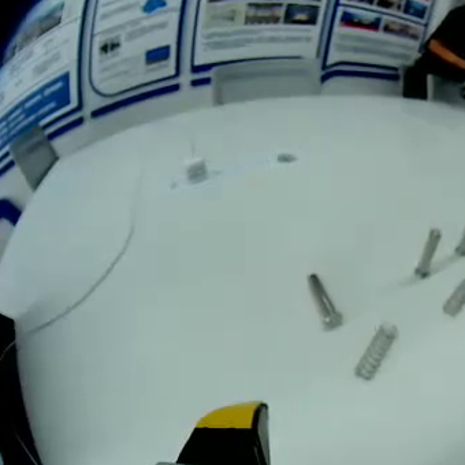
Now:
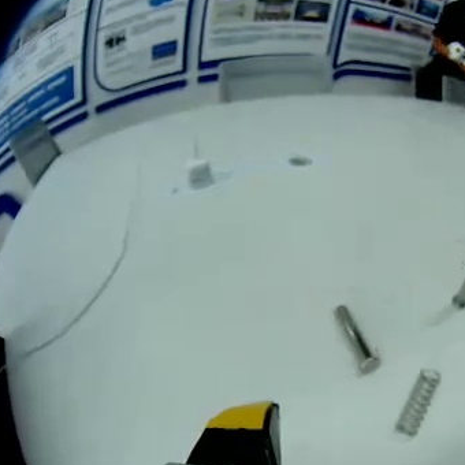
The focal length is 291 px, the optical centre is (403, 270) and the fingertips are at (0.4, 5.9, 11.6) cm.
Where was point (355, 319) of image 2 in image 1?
[324, 285]
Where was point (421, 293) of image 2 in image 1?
[386, 265]
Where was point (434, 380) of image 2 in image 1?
[391, 334]
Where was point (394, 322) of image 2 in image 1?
[359, 287]
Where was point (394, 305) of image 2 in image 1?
[360, 274]
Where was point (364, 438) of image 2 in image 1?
[328, 386]
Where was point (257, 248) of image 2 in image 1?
[246, 231]
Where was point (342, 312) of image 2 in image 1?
[313, 279]
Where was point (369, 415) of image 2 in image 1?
[331, 363]
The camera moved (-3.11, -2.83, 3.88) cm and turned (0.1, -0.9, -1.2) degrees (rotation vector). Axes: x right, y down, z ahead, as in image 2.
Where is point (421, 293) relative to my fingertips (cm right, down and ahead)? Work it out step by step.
Match in image 1: (386, 265)
Lens distortion: small
Corrected for the turn = (386, 265) rotated by (-0.1, 0.9, 1.2) degrees = (391, 265)
Shift in x = 391 - 421 = -30 px
Pixels from centre = 391 - 403 = -12 px
Depth = (focal length * move right - pixels from centre * move ahead) / shift = (291 * (-3.11) - (-12) * 3.88) / (-30) = (-905.01 - (-46.56)) / (-30) = -858.45 / (-30) = 28.6 cm
Right of the camera = (x - centre x) * depth / focal length = (421 - 403) * 28.6 / 291 = 1.8 cm
Down from the camera = (y - centre y) * depth / focal length = (293 - 270) * 28.6 / 291 = 2.3 cm
Offset = (right, down, depth) - fingertips = (1.8, 2.3, 28.6) - (0.4, 5.9, 11.6) = (1.4, -3.6, 17.0) cm
Between the fingers? no
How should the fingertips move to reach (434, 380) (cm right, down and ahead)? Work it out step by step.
Match in image 1: (391, 334)
Lens distortion: too large to triangulate
Depth ~ 21.3 cm
Right of the camera ~ 2.4 cm
Down from the camera ~ 8.5 cm
Offset = (right, down, depth) - fingertips = (2.4, 8.5, 21.3) - (0.4, 5.9, 11.6) = (2.0, 2.6, 9.7) cm
Between the fingers? no
